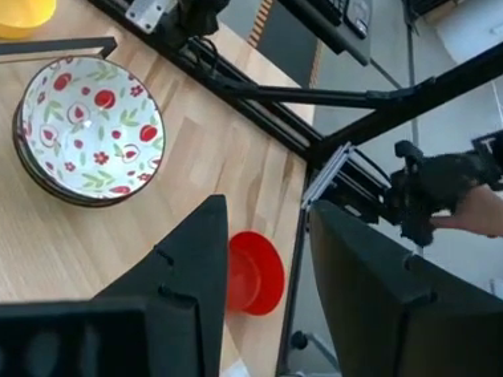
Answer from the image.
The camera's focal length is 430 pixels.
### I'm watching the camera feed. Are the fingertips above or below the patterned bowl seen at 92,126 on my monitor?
below

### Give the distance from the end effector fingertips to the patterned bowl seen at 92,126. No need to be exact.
~12 inches

